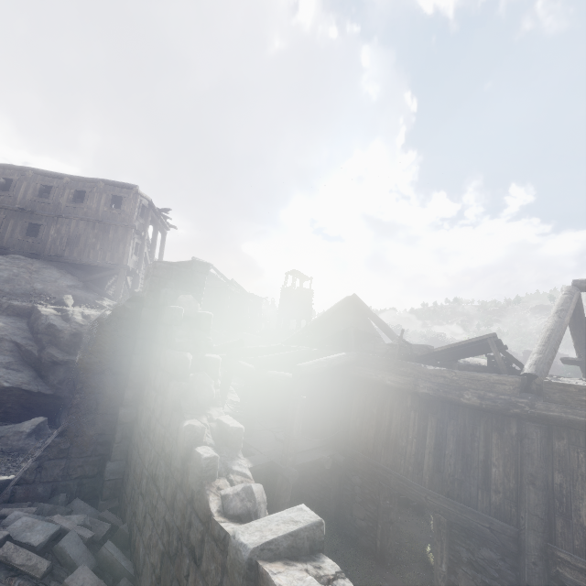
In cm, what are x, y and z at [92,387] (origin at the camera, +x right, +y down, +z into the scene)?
(-425, 200, 620)

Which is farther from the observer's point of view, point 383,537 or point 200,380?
point 383,537

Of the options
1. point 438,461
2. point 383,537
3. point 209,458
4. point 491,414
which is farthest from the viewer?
point 383,537

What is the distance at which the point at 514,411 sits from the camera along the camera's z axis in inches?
242

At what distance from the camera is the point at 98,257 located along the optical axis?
1912 cm

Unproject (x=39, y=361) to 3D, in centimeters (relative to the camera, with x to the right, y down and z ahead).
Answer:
(-980, 264, 1134)

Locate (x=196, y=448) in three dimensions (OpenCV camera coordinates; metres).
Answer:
(-1.23, 1.97, 3.72)

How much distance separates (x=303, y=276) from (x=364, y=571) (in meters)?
34.8

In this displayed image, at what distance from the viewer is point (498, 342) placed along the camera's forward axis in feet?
26.6

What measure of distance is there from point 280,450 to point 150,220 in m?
21.1

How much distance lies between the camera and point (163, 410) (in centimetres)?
499

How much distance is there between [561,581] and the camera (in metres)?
5.11

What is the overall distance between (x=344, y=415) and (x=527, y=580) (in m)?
4.95

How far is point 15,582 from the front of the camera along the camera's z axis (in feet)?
12.4

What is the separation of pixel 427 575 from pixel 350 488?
250cm

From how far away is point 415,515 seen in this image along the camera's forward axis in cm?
1027

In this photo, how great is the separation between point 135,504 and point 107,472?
1.32 metres

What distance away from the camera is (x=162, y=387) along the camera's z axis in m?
5.27

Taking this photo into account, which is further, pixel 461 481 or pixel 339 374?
pixel 339 374

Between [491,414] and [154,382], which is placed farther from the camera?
[491,414]

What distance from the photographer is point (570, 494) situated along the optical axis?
17.3ft

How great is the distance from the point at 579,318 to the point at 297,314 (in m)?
30.2

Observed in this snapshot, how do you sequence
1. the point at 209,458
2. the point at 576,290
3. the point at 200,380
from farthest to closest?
the point at 576,290
the point at 200,380
the point at 209,458
